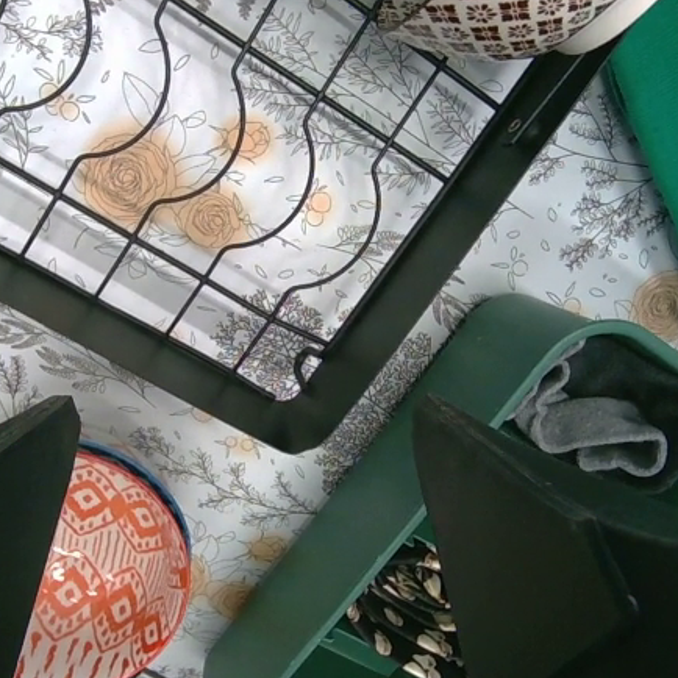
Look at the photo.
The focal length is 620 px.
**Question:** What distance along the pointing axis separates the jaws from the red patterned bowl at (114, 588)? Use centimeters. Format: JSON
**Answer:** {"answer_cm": 1.5}

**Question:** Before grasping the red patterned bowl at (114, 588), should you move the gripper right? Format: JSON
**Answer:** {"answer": false}

